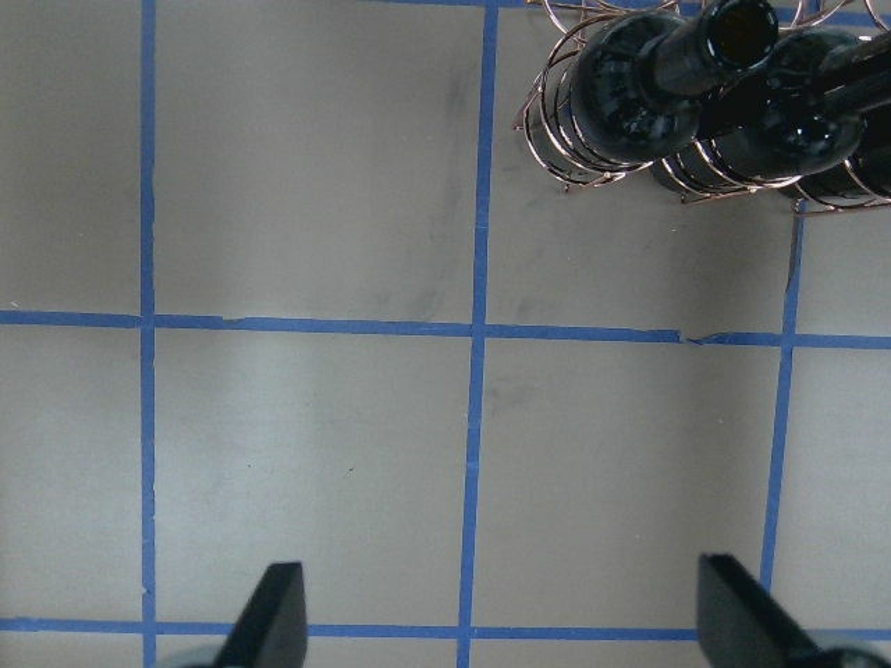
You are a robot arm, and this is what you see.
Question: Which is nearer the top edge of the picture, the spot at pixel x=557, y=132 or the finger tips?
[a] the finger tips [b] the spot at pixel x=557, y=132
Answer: [b]

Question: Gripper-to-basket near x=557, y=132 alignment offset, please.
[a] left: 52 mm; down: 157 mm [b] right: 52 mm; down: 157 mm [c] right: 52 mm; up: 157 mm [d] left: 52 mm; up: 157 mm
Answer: [c]

